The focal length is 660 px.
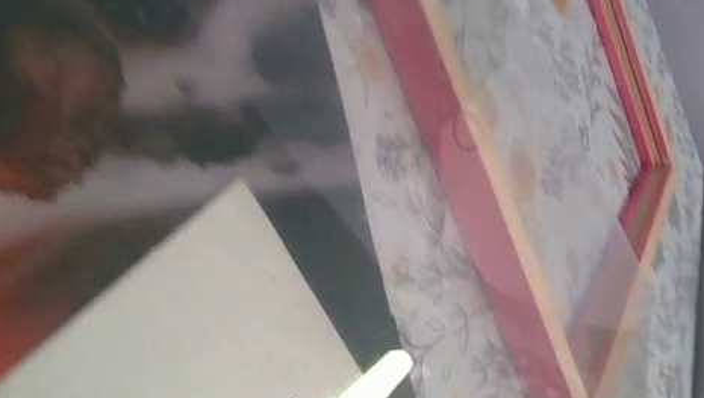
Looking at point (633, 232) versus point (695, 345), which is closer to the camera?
point (633, 232)

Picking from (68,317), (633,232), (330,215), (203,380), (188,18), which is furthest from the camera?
(633,232)

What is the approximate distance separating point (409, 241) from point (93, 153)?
0.386ft

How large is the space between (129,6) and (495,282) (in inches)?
6.61

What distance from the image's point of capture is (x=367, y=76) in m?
0.226

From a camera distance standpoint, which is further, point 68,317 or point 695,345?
point 695,345

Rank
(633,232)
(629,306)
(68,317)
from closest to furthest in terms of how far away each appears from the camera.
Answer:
(68,317) < (629,306) < (633,232)

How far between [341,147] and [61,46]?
0.293ft

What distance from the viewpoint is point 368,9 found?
0.236 m

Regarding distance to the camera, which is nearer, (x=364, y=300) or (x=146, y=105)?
(x=146, y=105)

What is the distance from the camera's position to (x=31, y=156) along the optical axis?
124mm

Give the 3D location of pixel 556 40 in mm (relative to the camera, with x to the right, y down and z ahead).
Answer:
(127, -99, 405)

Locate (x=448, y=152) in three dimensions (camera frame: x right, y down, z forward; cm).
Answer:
(3.6, -1.7, 24.4)

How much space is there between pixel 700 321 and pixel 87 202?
22.55 inches

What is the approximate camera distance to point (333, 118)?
0.668 feet

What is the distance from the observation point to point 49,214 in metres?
0.124

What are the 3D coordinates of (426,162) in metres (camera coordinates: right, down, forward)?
(0.028, -0.013, 0.245)

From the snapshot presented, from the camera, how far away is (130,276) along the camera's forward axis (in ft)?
0.444

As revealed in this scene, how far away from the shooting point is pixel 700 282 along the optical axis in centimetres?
60.6

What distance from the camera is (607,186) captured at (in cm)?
42.6

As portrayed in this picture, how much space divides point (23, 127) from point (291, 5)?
0.097 m

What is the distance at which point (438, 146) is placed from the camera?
9.64 inches

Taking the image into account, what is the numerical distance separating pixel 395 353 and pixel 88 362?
0.334 feet
